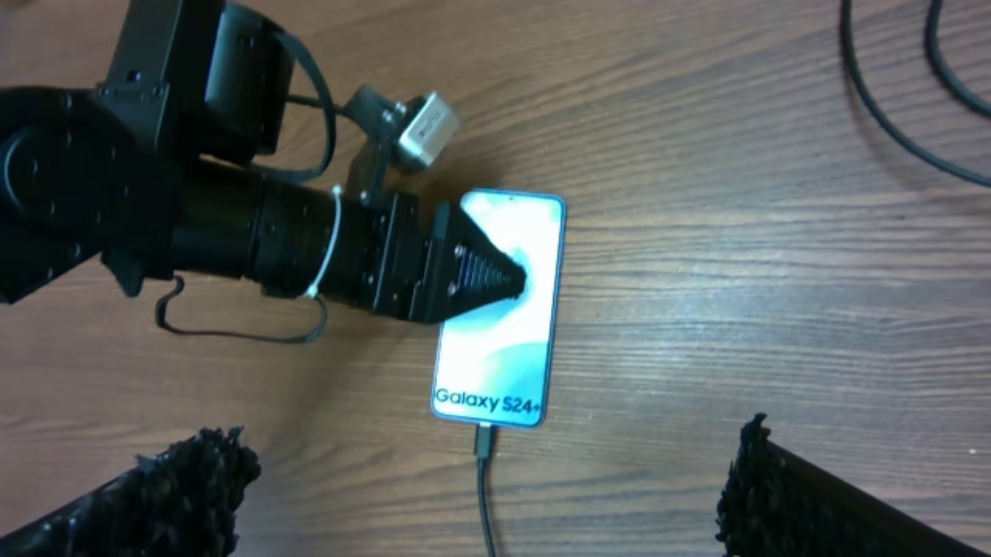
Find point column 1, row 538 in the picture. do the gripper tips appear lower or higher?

Higher

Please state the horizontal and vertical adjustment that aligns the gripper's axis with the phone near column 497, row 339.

Right by 0.1 in; down by 4.5 in

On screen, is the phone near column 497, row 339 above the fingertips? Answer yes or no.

Yes

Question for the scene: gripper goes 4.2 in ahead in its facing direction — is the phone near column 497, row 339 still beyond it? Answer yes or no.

Yes

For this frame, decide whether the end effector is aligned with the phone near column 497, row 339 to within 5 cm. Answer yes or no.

No

